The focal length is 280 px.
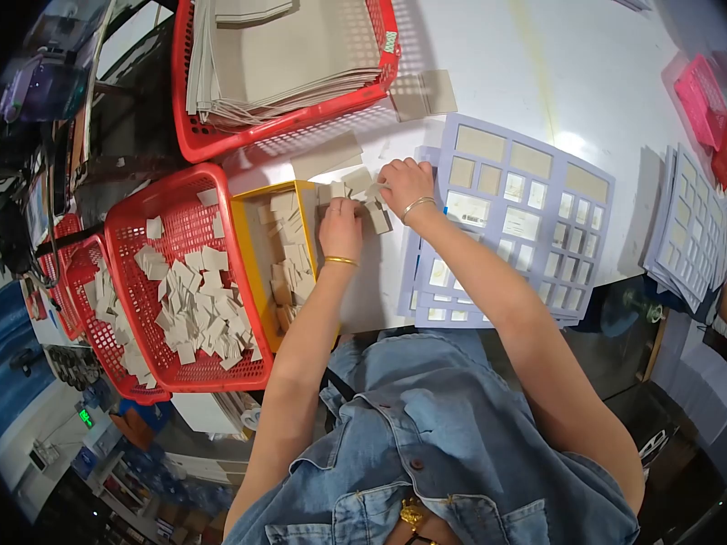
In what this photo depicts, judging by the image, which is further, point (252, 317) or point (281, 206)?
point (281, 206)

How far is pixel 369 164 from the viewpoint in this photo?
0.515 meters

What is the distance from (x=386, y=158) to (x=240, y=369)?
54.9cm

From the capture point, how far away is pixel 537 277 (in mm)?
500

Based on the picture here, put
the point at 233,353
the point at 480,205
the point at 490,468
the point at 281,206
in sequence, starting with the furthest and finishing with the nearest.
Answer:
the point at 233,353 > the point at 281,206 > the point at 480,205 > the point at 490,468

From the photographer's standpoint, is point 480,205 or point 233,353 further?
point 233,353

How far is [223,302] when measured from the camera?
1.908 ft

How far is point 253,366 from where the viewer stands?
57.3 cm

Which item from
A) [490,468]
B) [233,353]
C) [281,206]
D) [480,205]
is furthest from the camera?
[233,353]

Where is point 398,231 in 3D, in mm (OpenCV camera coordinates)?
(68, -81, 545)

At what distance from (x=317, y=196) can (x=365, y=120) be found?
0.179m

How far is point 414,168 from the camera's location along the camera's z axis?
1.422 feet

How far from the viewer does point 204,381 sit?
53.5 cm

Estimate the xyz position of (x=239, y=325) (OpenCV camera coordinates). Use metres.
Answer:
(-0.289, 0.121, 0.596)

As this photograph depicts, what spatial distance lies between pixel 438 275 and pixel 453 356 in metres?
0.161

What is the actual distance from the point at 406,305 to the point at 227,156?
1.706 feet

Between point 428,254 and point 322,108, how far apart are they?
327 millimetres

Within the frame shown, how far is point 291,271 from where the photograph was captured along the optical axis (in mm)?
576

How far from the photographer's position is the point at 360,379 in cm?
46.6

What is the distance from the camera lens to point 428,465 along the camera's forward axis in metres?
0.209

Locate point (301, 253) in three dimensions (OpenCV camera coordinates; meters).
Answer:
(-0.129, -0.040, 0.567)

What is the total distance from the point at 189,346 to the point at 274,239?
1.178ft

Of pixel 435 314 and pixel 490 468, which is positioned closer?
pixel 490 468
